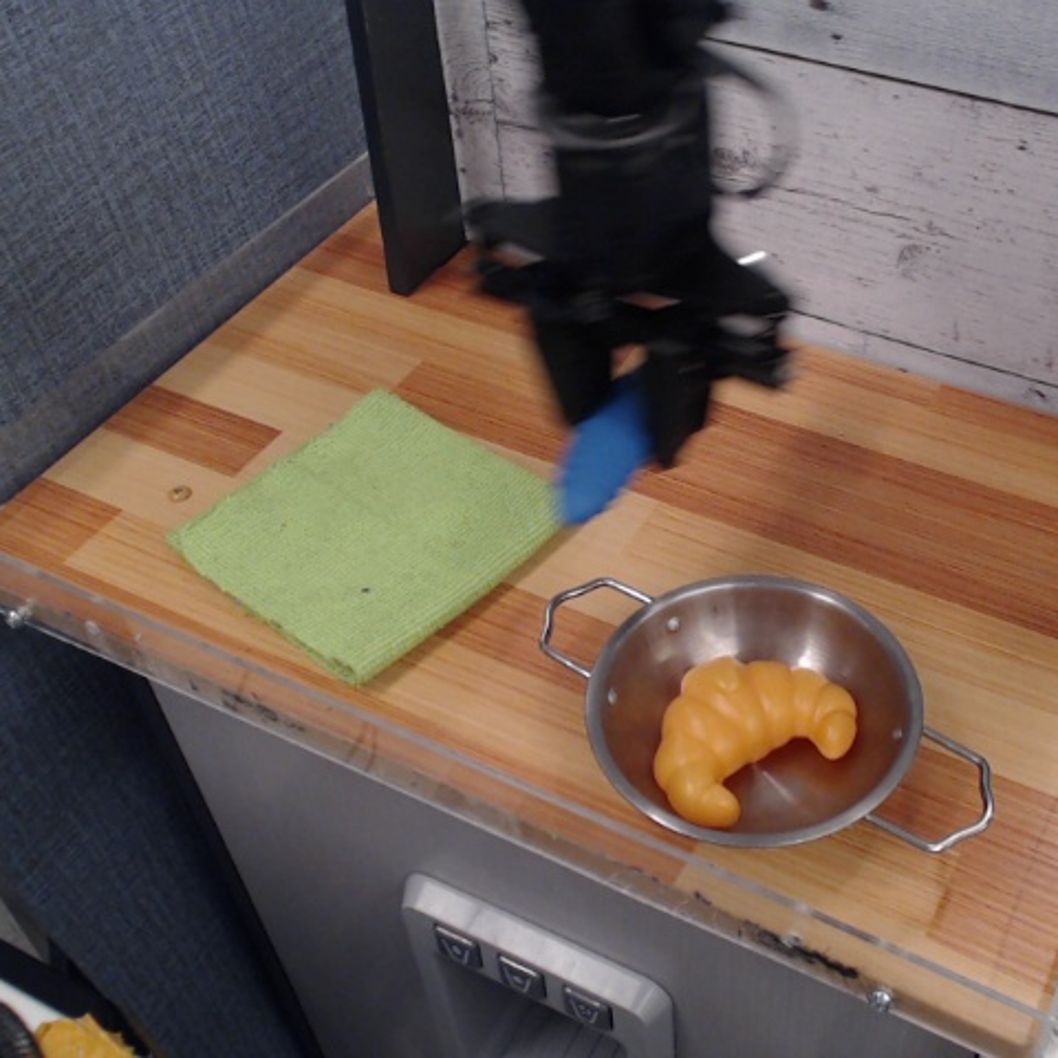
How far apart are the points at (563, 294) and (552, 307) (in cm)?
0.6
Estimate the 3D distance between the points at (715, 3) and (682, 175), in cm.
4.6
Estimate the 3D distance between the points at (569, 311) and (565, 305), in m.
0.002
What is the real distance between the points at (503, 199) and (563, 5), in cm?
8.3
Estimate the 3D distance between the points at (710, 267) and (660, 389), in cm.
3.8
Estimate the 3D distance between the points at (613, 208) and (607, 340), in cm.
6.7
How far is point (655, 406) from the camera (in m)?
0.384
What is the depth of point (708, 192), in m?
0.373
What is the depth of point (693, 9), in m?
0.315
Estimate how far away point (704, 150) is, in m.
0.362
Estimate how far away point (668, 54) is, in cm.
32.3
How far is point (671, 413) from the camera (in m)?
0.382
